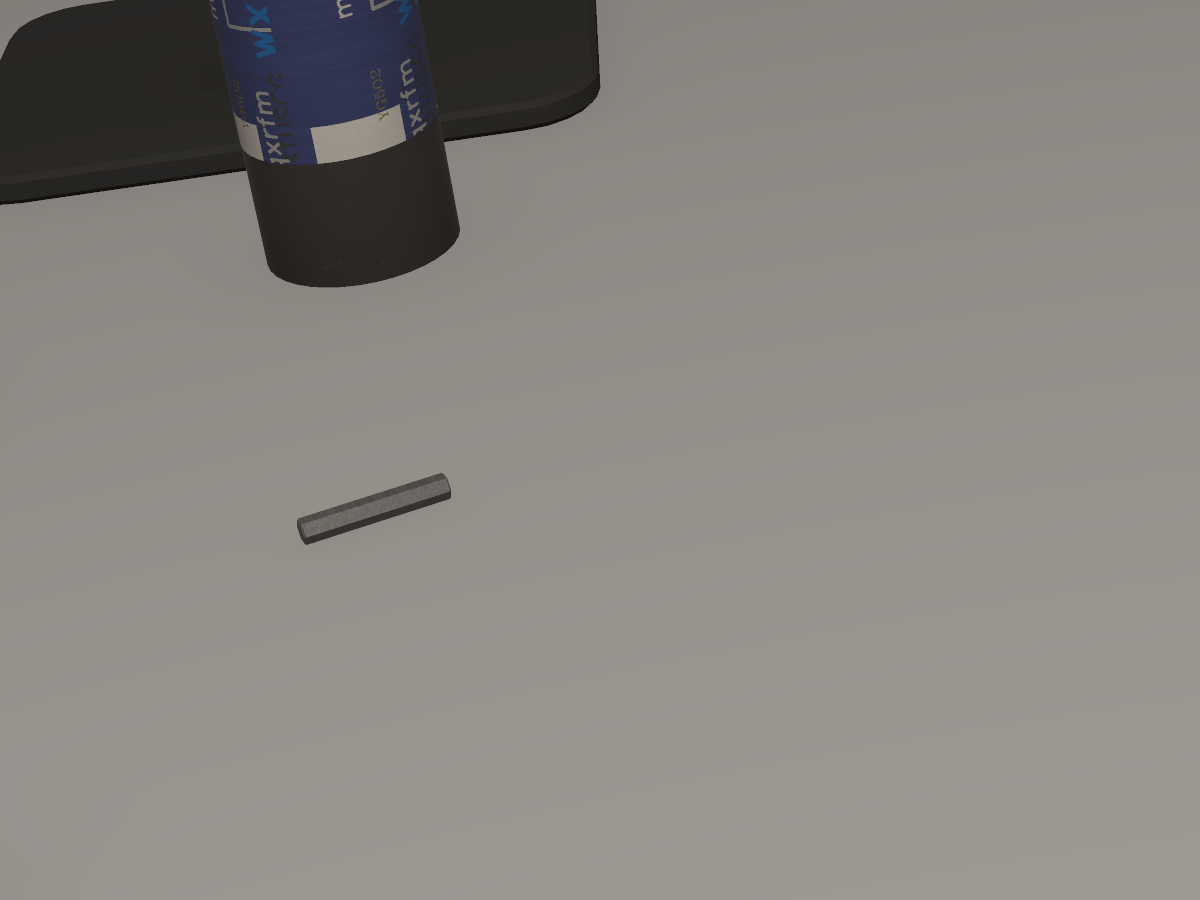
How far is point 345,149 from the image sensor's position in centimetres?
84.3

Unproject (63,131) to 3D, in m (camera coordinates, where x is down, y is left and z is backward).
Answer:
(-0.108, 0.182, -0.985)

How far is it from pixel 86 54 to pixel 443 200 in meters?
0.24

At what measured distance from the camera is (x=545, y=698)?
652mm

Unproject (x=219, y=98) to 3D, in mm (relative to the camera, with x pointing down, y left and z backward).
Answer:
(-120, 130, -991)

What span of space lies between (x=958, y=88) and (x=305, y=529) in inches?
12.12

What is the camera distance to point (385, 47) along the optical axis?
0.84 metres

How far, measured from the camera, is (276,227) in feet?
2.83

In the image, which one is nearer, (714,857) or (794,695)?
(714,857)

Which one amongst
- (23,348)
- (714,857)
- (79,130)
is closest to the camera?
(714,857)

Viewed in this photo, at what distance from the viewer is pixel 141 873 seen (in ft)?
2.02

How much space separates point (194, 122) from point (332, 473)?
0.826 feet

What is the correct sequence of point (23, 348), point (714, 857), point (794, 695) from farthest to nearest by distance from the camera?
1. point (23, 348)
2. point (794, 695)
3. point (714, 857)

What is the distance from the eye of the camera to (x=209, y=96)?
0.99m

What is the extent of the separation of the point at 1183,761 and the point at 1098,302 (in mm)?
214

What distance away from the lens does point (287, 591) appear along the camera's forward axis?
71.0 cm

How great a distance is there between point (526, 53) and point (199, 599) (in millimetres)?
330

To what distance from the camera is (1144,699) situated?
0.62 metres

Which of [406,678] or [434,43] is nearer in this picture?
[406,678]

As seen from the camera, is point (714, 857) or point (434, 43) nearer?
point (714, 857)

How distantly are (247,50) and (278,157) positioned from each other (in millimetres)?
33

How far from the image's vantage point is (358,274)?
861 mm

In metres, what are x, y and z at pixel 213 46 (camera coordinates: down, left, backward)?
(-0.138, 0.132, -0.991)
